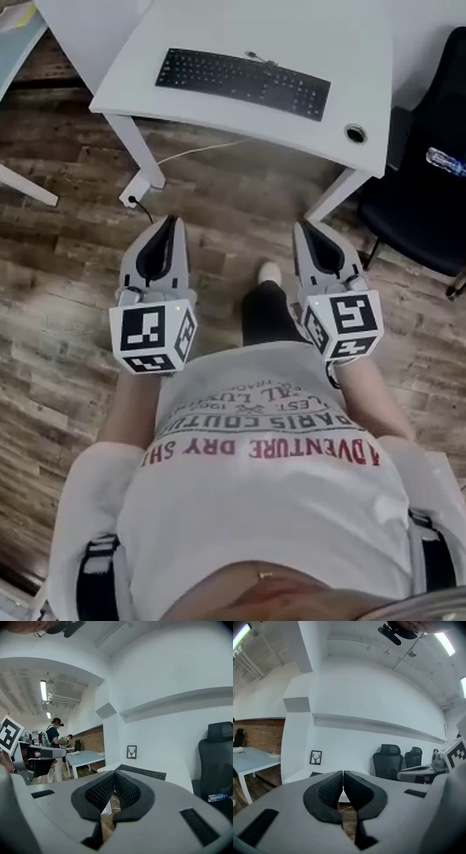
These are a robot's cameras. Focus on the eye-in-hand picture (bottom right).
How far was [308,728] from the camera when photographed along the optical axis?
2.586 ft

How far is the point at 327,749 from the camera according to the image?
0.964 m

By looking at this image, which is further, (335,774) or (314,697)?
(314,697)

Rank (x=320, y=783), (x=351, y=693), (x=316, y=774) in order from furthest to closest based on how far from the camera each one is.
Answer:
(x=351, y=693) → (x=316, y=774) → (x=320, y=783)

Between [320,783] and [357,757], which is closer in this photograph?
[320,783]

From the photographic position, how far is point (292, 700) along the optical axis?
0.633 m

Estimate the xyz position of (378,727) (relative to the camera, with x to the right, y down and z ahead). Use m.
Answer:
(0.502, -0.166, 1.131)

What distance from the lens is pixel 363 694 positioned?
0.960 metres

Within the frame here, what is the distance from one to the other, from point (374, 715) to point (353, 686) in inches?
22.48

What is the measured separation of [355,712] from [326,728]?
492 millimetres

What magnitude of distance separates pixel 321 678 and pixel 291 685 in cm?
51.0

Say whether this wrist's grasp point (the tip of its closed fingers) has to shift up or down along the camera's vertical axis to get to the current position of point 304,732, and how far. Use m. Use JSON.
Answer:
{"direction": "up", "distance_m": 0.113}

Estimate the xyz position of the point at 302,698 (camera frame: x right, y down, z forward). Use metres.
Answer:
(-0.551, -0.480, 0.645)

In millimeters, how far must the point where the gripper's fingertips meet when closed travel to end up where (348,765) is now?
951

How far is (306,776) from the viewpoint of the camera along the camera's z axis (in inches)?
19.26

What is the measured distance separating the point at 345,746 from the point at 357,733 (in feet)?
0.913

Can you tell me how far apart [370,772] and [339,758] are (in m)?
0.556

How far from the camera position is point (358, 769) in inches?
36.47

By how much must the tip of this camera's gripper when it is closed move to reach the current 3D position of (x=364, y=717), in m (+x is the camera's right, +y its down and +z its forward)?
(0.209, -0.324, 0.809)

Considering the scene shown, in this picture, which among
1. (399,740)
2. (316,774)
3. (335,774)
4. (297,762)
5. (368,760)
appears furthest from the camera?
(399,740)

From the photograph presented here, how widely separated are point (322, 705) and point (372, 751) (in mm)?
1013

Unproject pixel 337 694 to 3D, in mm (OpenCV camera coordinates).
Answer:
(-166, -640, 893)

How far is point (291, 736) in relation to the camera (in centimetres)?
71.7

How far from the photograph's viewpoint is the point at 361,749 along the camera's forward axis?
104.5cm

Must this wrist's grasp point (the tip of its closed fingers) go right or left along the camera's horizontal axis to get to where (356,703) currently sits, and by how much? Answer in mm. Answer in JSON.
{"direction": "right", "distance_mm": 110}

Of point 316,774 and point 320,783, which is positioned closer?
point 320,783

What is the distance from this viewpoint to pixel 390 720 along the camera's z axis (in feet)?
3.246
